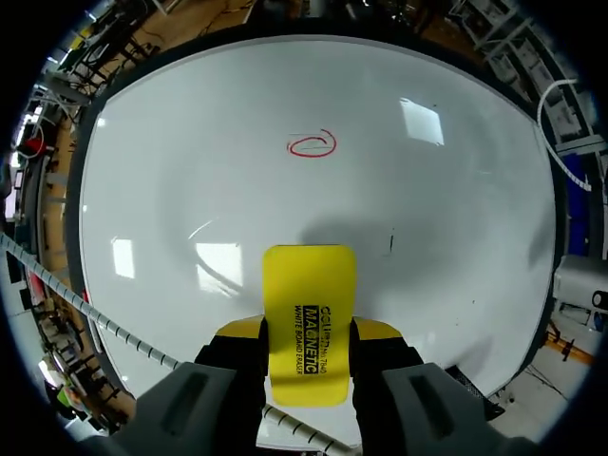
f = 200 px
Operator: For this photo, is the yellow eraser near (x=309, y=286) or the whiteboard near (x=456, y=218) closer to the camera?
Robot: yellow eraser
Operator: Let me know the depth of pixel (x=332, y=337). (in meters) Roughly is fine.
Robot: 0.09
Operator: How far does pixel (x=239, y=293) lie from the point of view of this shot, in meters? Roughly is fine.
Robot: 0.16
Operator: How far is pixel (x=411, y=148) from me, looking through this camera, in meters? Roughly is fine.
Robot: 0.16
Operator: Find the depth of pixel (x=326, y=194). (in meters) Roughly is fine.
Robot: 0.16
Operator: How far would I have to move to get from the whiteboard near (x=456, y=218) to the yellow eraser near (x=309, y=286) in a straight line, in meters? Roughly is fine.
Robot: 0.16
